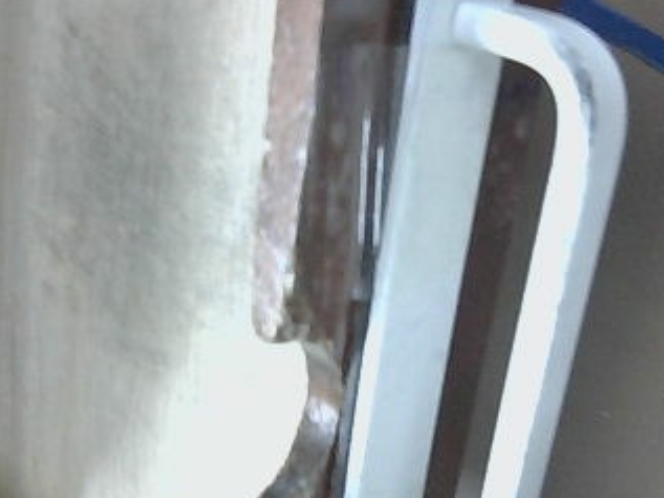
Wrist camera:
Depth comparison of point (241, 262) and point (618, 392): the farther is point (618, 392).
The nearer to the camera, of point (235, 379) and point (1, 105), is point (235, 379).
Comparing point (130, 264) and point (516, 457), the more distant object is point (130, 264).
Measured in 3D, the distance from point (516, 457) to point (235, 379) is 11.4cm.
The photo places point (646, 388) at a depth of 31.7cm.
